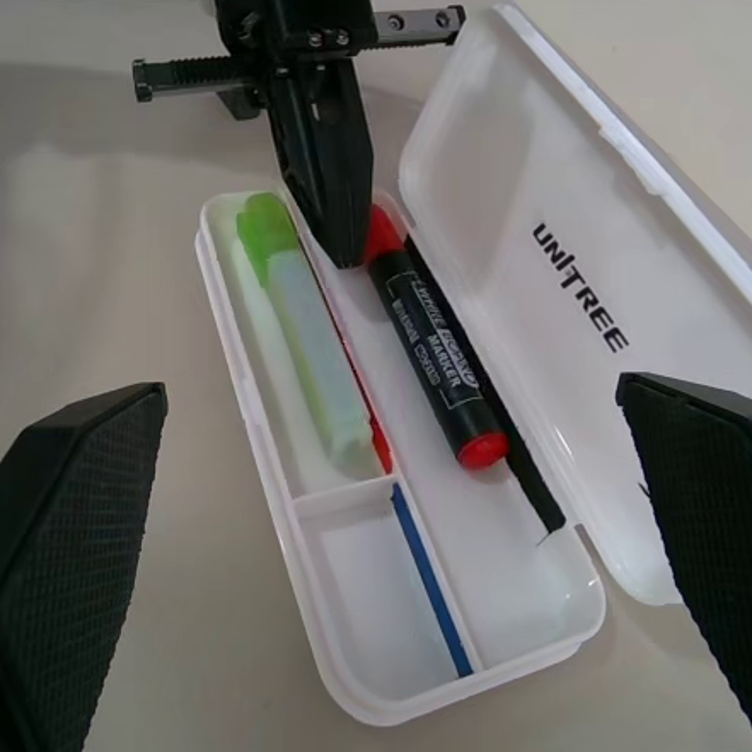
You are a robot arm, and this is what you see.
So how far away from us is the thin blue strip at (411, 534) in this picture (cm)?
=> 22 centimetres, roughly.
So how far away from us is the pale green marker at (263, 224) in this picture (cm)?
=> 27 centimetres, roughly.
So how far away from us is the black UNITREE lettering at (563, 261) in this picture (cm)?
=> 21 centimetres, roughly.
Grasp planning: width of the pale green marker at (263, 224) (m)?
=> 0.02 metres, roughly.
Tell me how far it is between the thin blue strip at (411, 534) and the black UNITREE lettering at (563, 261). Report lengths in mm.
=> 99 millimetres
